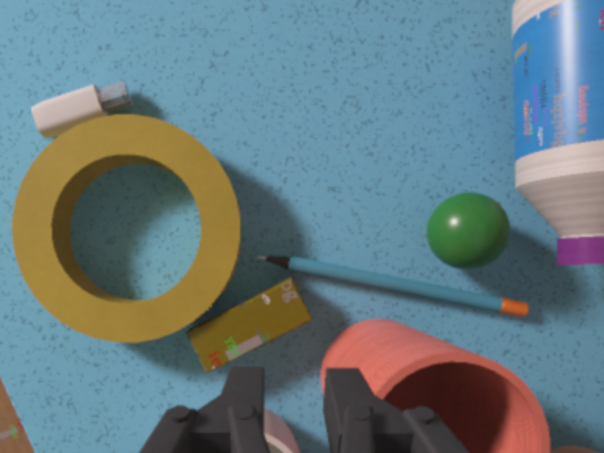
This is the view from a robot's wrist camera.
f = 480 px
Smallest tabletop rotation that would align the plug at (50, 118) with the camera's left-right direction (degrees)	19
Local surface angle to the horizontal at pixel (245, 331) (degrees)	0
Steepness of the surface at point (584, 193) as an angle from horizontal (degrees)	52
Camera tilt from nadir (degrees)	7
